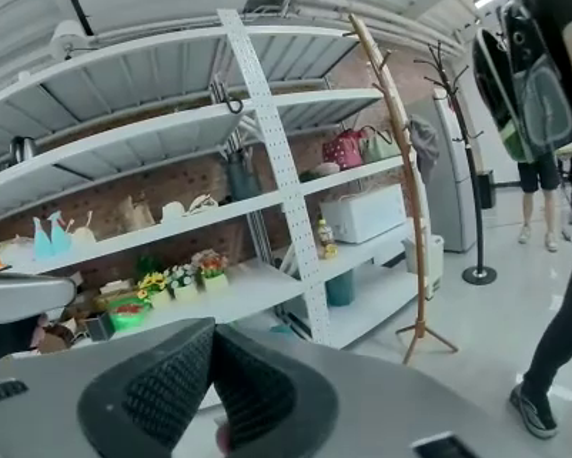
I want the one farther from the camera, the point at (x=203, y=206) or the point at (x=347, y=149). point at (x=347, y=149)
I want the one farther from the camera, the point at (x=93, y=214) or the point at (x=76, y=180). point at (x=93, y=214)
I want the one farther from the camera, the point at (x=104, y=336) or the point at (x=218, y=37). point at (x=218, y=37)
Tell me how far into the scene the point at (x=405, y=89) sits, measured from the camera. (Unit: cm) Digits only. 241.1
